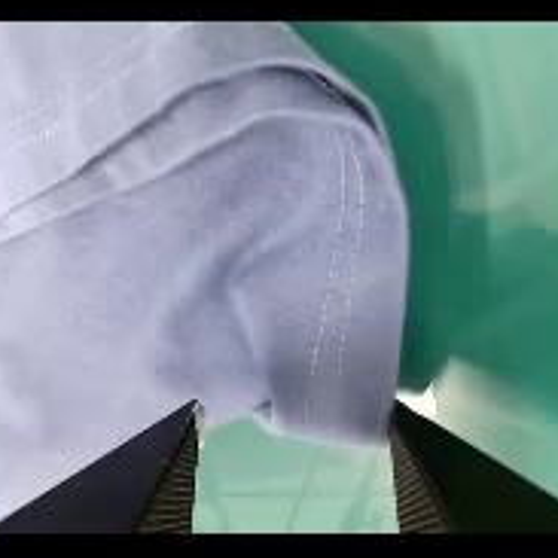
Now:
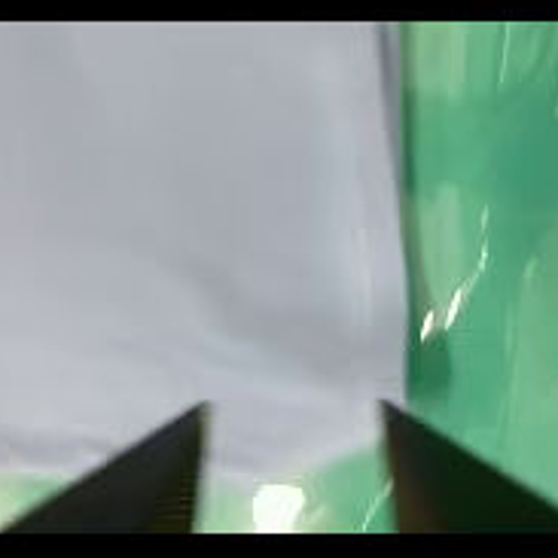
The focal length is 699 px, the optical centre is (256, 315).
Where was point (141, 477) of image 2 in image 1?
on the gripper
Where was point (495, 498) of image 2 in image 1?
on the gripper
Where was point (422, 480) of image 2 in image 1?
on the gripper
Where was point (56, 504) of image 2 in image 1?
on the gripper
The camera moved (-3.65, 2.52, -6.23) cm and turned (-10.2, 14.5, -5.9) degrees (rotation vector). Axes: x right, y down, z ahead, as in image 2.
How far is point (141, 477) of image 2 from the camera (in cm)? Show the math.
Same point in image 1: it moves with the camera, so can't triangulate
Depth ≈ 12.4 cm
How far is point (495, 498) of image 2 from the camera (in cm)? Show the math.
Same point in image 1: it moves with the camera, so can't triangulate
Depth ≈ 11.3 cm
